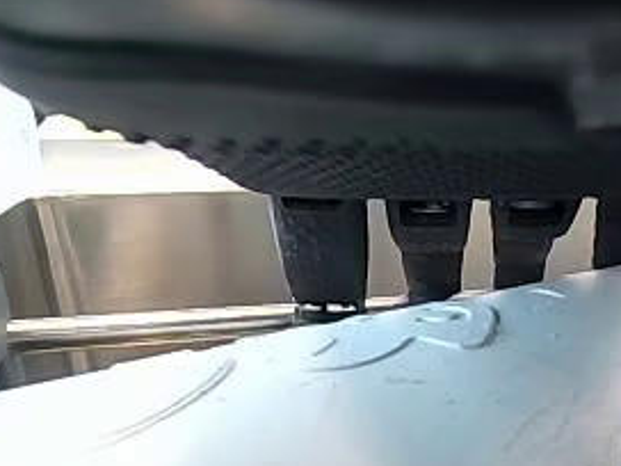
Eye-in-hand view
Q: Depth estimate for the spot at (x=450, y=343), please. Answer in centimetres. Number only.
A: 8.4
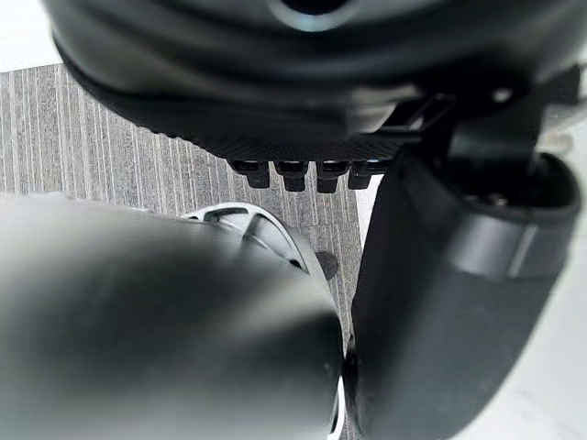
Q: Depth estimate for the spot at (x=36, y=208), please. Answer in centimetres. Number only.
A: 7.5
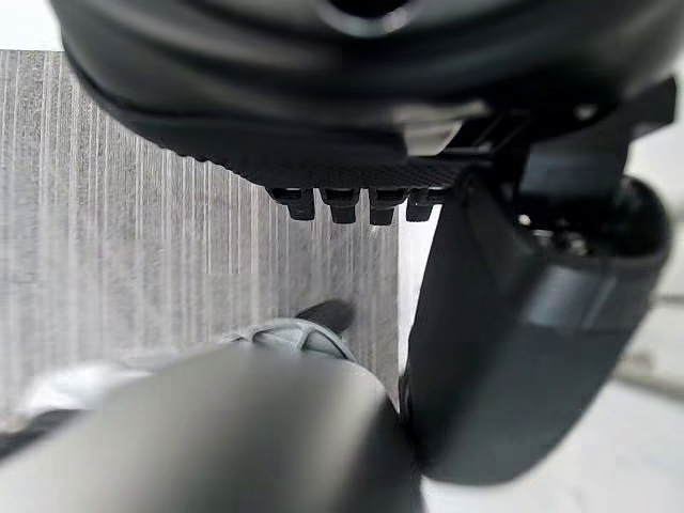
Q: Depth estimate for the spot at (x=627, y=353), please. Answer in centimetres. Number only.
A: 15.7
